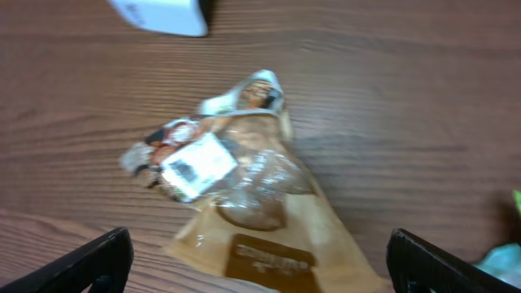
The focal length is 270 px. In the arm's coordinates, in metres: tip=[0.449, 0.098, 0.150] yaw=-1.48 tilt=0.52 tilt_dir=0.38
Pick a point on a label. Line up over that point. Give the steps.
Label: pixel (201, 163)
Going straight down, the gripper lands at: (285, 193)
Error right in the picture ≈ -0.067 m
Error up in the picture ≈ 0.029 m
Picture right, in the arm's axes = (cos(yaw), sin(yaw)) = (cos(-1.48), sin(-1.48)) = (0.091, -0.996)
Picture up, in the arm's axes = (-sin(yaw), cos(yaw)) = (0.996, 0.091)
Move = error right × picture right + error up × picture up = -0.067 × (0.091, -0.996) + 0.029 × (0.996, 0.091) = (0.023, 0.069) m
New position = tip + move = (0.449, 0.098) + (0.023, 0.069) = (0.472, 0.167) m
Distance to move = √(0.023² + 0.069²) = 0.073 m
Already lined up (within 0.02 m)? 0.073 ≥ 0.02, so no
